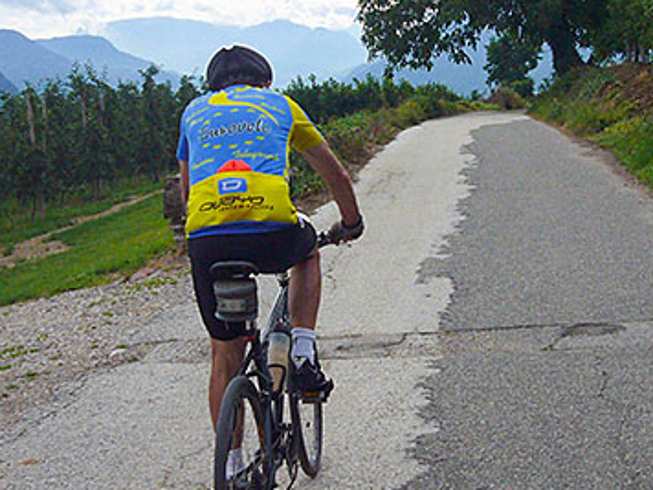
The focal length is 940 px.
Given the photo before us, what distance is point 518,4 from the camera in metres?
39.2

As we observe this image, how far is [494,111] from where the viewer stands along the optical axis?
43650mm

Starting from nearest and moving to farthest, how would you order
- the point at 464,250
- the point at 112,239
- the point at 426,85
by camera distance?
the point at 464,250
the point at 112,239
the point at 426,85

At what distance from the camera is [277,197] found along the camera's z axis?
3.61 meters

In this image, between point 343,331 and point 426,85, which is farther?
point 426,85

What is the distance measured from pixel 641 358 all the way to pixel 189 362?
10.2 ft

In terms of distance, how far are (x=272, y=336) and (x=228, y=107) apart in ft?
3.15

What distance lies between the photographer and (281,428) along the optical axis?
3794 mm

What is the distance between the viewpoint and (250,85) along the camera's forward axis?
395 cm

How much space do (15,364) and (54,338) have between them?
73 cm

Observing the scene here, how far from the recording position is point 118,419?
5.63m

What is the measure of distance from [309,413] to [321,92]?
4289 centimetres

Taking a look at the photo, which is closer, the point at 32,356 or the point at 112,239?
the point at 32,356

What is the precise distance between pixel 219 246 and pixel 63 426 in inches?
102

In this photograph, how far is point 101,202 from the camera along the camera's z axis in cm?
2936

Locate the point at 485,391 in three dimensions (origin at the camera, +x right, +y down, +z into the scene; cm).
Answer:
(94, 87, 551)

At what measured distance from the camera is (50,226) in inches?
959

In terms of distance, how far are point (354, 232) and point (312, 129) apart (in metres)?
0.52

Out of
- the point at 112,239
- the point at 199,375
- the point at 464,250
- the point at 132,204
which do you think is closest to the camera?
the point at 199,375

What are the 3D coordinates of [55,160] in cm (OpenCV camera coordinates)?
(-805, -252, 2852)

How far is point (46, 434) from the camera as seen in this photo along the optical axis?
217 inches

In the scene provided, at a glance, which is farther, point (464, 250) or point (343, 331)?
point (464, 250)

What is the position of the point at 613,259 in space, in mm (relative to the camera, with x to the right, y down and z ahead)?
(2662, 135, 8548)
